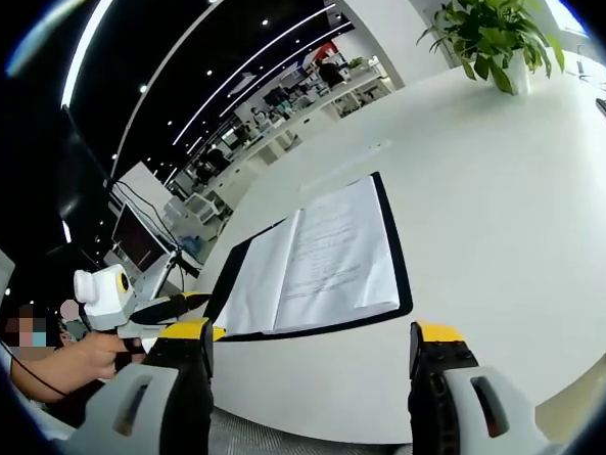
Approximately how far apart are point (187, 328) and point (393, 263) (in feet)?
0.766

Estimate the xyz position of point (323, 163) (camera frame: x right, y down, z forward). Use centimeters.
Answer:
(6.7, -21.2, 68.5)

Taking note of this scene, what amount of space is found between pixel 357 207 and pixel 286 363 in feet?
0.931

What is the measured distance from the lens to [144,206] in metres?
3.516

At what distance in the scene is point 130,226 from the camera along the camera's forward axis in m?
0.579

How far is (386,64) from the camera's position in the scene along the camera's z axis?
6.738 ft

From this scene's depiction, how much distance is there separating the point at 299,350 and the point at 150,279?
2.146 ft

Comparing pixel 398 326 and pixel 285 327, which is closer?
pixel 398 326

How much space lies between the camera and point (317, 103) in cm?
256.5

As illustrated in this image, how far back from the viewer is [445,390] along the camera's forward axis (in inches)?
2.43

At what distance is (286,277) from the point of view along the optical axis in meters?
0.363

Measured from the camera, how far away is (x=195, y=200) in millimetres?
3162

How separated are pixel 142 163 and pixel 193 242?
246.2 cm

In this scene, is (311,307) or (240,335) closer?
(311,307)

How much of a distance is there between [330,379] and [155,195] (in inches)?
193.59

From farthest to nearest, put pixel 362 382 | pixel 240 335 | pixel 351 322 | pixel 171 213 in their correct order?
1. pixel 171 213
2. pixel 240 335
3. pixel 351 322
4. pixel 362 382

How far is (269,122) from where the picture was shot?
17.012ft

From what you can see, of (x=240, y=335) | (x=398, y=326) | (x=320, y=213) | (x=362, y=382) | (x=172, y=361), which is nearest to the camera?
(x=172, y=361)

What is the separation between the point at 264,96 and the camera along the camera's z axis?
5148 millimetres

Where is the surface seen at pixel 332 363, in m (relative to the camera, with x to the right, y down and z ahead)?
(0.033, 0.154, 0.208)

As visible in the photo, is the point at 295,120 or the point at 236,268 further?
the point at 295,120

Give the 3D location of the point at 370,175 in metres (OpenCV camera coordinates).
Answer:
(0.145, -0.113, 0.440)

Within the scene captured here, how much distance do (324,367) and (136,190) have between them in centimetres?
492.2
